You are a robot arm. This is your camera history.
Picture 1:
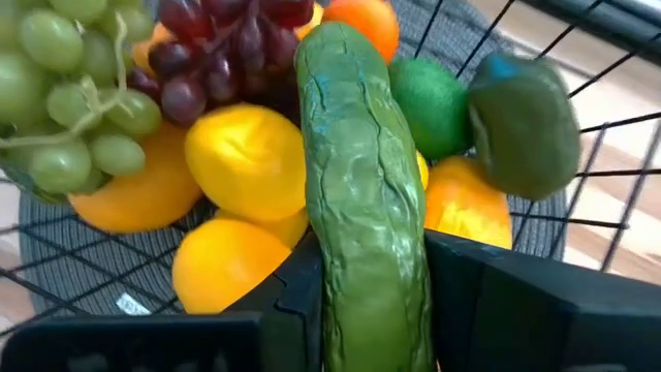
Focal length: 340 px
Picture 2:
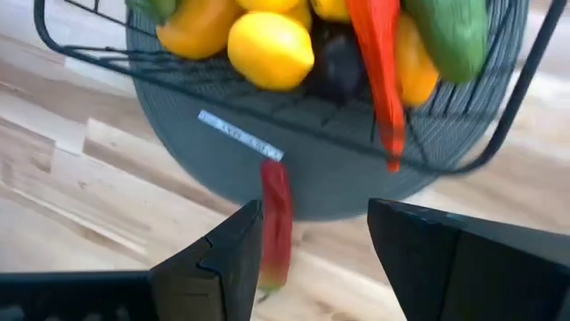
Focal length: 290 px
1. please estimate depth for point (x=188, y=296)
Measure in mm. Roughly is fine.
45
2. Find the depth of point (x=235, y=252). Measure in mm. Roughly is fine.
68
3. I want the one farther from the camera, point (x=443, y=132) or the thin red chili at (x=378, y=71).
point (x=443, y=132)
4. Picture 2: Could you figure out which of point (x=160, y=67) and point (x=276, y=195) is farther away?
point (x=160, y=67)
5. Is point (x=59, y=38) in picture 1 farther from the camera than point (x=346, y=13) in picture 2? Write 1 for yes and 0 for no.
0
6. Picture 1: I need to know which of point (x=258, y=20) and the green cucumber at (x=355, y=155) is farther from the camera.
point (x=258, y=20)
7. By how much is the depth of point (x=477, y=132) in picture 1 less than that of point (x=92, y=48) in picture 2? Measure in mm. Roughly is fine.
156
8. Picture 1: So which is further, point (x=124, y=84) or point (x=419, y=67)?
point (x=419, y=67)
